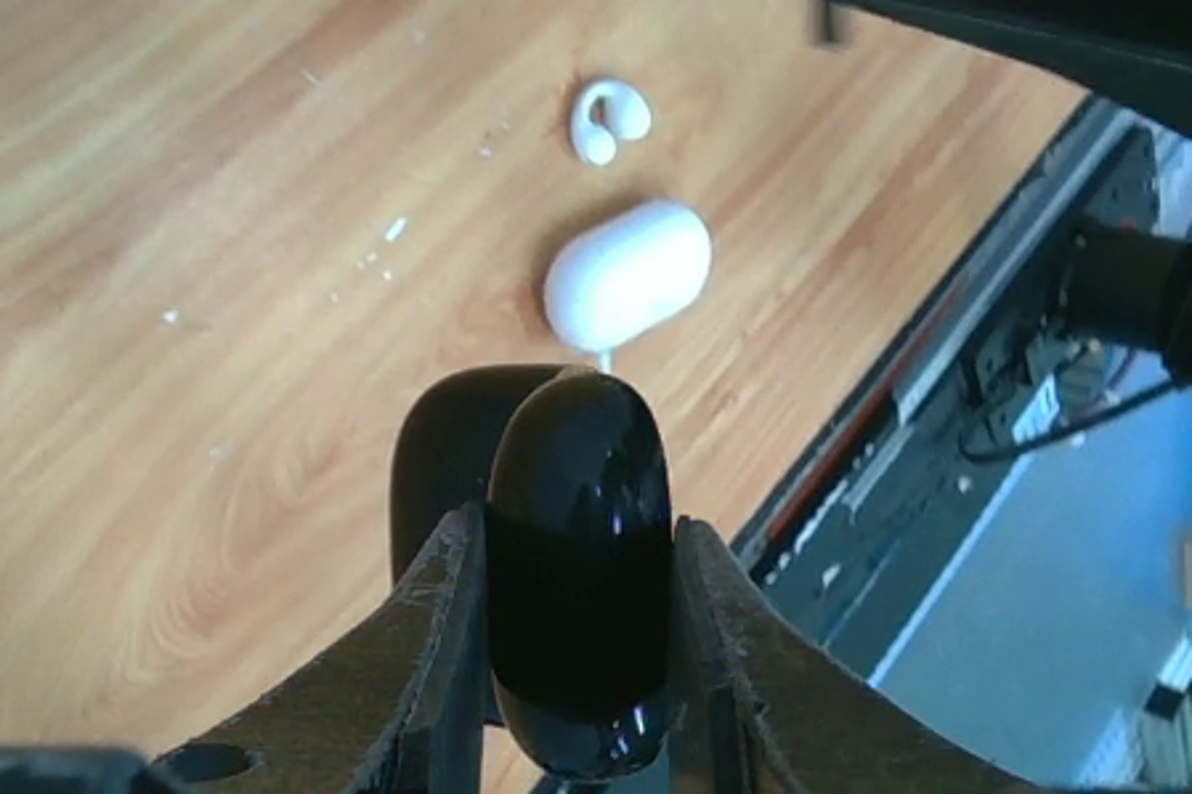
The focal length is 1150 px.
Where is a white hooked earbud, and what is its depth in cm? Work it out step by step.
Pixel: (609, 123)
Endpoints: (576, 151), (636, 91)
Size in pixels = sqrt((636 - 576)**2 + (151 - 91)**2) = 85 px
Actual size ~ 2.8 cm
Distance from the camera = focal length * actual size / size in pixels = 1150 * 2.8 / 85 = 37.9 cm
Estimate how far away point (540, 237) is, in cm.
37.3
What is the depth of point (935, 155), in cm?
51.8
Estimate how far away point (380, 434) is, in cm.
34.8
